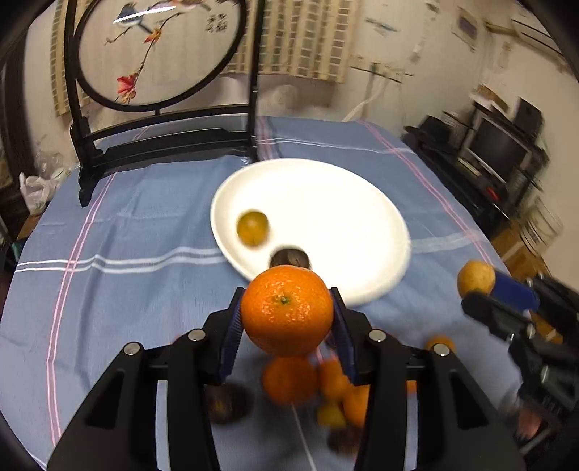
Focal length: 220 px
I want to know how far the point at [356, 293] is from the camera.
Answer: That's 209 mm.
What distance is the round orange mandarin located at [287, 310] from the camera at?
Answer: The depth is 89 mm.
How far does the camera sit from the point at [380, 337]?
Answer: 74 mm.
Could you tell me how far apart the round orange mandarin located at [287, 310] and the point at [320, 194] really are?
Answer: Looks like 276 mm.
Which has the larger distance to the camera, the point at [408, 163] or the point at [193, 189]?
Answer: The point at [408, 163] is more distant.
How far is the point at [139, 317] from where the picture was taken?
Answer: Roughly 182 mm from the viewpoint.
